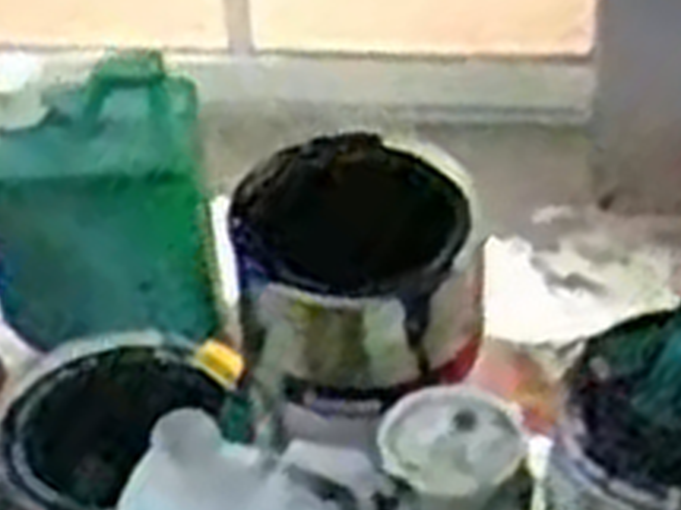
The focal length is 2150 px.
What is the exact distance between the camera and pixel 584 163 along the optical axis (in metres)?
2.37

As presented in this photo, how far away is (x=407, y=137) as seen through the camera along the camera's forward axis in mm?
2488

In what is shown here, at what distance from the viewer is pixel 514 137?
7.805ft

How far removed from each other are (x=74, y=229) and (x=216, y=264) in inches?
2.38

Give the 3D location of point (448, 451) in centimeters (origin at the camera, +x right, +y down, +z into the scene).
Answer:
(4.4, 8.0, 86.8)

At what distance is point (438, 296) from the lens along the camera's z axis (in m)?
0.99

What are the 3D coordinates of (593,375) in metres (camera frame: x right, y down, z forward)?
(0.103, 0.049, 0.872)

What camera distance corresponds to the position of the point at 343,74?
243.8cm

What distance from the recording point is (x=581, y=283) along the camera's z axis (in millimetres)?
2433

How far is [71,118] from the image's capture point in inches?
34.29

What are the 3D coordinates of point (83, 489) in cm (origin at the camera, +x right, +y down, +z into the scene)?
(-10.1, 9.3, 84.9)

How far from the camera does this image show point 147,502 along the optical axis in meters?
0.71

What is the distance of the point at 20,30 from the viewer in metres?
2.63
